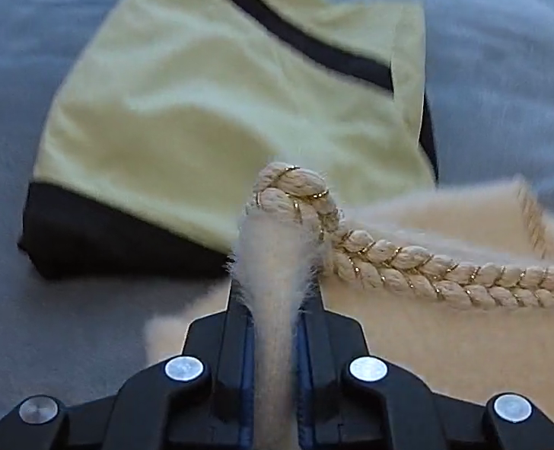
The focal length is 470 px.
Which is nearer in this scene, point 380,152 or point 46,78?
point 380,152

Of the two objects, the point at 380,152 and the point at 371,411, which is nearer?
the point at 371,411

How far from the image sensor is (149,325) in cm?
24.6

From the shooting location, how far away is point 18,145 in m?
0.33

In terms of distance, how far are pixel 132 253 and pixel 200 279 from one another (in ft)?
0.13

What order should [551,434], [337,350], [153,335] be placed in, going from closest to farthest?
[551,434]
[337,350]
[153,335]

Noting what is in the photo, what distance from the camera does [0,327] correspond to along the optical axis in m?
0.23

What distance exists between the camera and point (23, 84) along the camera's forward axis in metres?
0.38

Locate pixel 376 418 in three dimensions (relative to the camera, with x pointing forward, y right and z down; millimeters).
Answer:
(75, 17, 33)

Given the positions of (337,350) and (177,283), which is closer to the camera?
(337,350)

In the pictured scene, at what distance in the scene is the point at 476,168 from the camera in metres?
0.33

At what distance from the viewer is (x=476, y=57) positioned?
43.6cm

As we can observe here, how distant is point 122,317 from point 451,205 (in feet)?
0.65

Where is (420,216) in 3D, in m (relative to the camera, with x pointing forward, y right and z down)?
(0.257, 0.081, -0.003)

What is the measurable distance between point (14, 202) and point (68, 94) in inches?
3.46

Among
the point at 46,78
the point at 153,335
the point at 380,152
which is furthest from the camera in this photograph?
the point at 46,78

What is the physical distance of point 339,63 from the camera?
361 mm

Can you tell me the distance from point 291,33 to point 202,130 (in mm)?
158

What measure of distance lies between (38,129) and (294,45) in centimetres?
22.9

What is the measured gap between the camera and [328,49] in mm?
375

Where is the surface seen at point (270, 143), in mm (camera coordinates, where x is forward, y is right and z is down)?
(288, -4, -50)

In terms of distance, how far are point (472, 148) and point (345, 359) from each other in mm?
308

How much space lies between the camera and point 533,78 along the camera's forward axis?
42.4 cm
